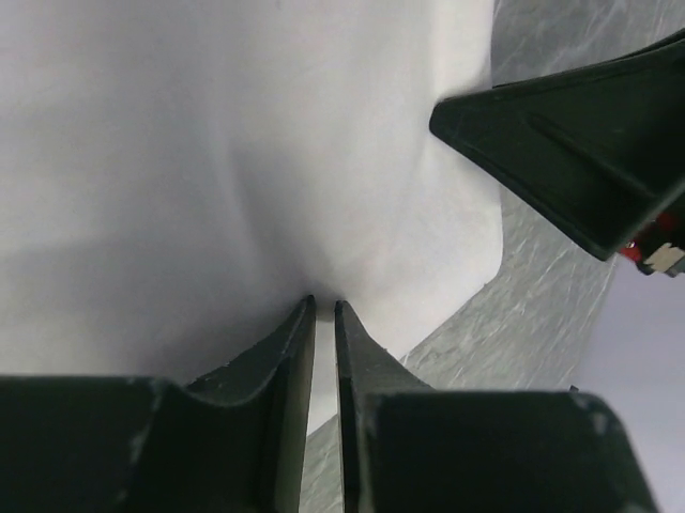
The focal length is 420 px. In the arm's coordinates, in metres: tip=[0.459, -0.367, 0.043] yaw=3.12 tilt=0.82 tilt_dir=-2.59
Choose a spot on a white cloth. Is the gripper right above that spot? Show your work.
White cloth: at (215, 160)
Where the gripper would land: (307, 297)
Offset right in the image ≈ -0.028 m
Offset up in the image ≈ 0.055 m
Image right, in the arm's axes = (cos(yaw), sin(yaw)) = (cos(3.12), sin(3.12)) = (-1.000, 0.022)
Image up, in the arm's axes = (-sin(yaw), cos(yaw)) = (-0.022, -1.000)
Move = offset right × image right + offset up × image up = -0.028 × (-1.000, 0.022) + 0.055 × (-0.022, -1.000) = (0.027, -0.056) m
Goal = tip + move = (0.459, -0.367) + (0.027, -0.056) = (0.486, -0.423) m
Distance to move = √(0.027² + (-0.056)²) = 0.062 m
Lined up (within 0.02 m)? 0.062 ≥ 0.02, so no
